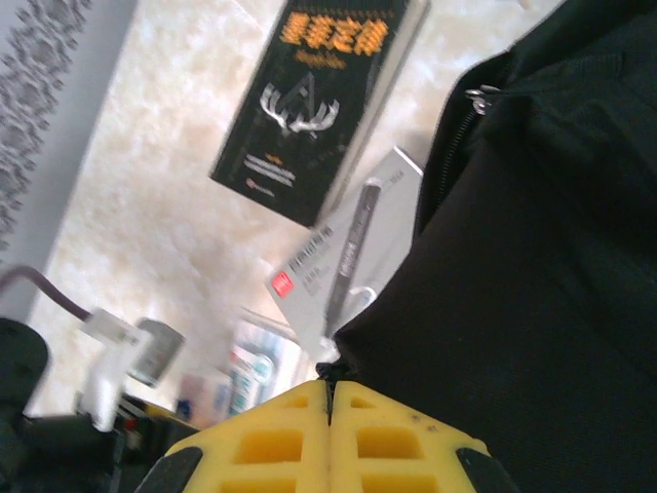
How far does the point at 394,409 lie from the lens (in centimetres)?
7.6

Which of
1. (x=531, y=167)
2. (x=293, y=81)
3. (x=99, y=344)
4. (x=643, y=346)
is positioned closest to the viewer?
(x=643, y=346)

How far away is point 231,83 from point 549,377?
400 millimetres

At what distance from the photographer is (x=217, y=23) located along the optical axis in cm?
46.1

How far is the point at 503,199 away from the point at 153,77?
47.9 cm

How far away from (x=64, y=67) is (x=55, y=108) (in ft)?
0.188

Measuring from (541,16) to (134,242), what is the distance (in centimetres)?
45.2

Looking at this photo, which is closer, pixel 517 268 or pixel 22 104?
pixel 517 268

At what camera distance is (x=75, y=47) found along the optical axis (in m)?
0.558

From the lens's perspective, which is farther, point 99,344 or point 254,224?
point 99,344

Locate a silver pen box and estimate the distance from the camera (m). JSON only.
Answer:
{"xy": [354, 252], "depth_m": 0.299}

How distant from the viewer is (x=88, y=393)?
27.8cm

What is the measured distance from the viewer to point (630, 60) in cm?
20.1

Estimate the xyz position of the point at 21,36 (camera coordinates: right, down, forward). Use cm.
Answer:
(-39.3, -27.4, 51.1)

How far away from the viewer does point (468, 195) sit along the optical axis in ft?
0.675

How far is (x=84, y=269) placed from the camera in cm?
52.0

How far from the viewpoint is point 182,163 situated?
452mm

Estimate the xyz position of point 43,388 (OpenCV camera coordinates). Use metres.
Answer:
(-0.375, 0.181, 0.525)
